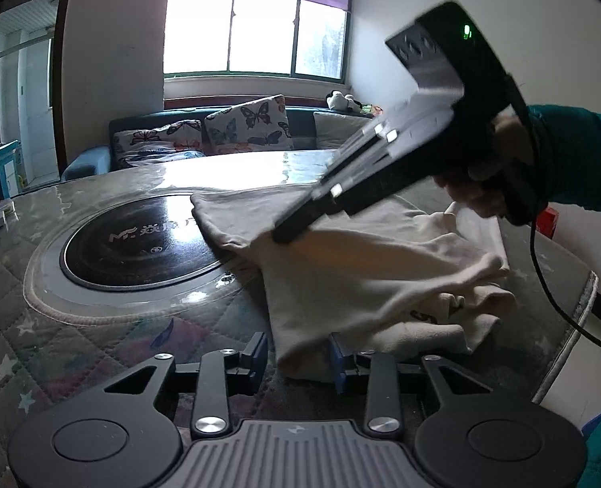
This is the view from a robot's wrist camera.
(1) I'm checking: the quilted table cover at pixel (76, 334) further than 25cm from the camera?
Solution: No
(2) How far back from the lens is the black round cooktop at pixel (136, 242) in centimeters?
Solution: 29.0cm.
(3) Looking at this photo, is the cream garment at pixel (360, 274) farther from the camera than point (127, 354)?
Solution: Yes
